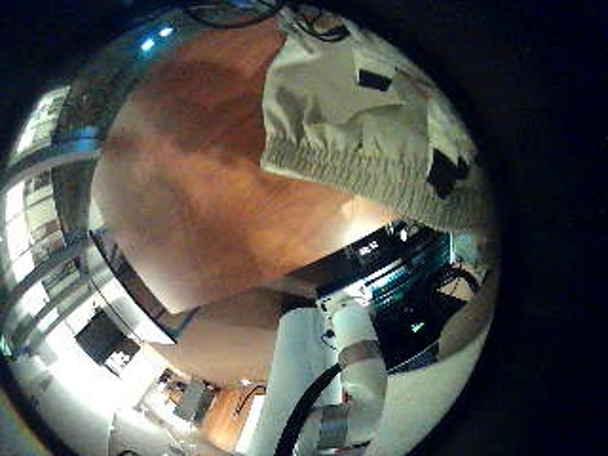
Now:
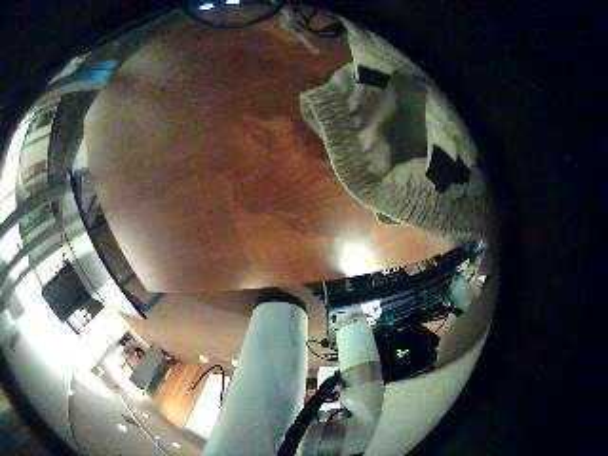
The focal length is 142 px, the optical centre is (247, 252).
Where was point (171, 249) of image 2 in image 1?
[180, 275]
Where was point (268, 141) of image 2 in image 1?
[211, 193]
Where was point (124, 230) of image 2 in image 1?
[146, 269]
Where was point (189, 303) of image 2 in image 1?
[219, 327]
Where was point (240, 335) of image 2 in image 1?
[272, 348]
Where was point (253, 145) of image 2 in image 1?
[204, 198]
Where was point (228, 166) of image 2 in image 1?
[196, 214]
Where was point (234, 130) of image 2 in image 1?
[191, 191]
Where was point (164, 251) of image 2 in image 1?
[176, 278]
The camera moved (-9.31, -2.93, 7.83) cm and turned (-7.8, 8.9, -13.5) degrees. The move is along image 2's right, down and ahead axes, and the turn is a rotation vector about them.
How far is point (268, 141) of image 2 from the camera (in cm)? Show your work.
In image 1: (211, 193)
Lens distortion: too large to triangulate
Depth ≈ 13.4 cm
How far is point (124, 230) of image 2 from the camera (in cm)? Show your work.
In image 1: (146, 269)
Lens distortion: too large to triangulate
Depth ≈ 27.3 cm
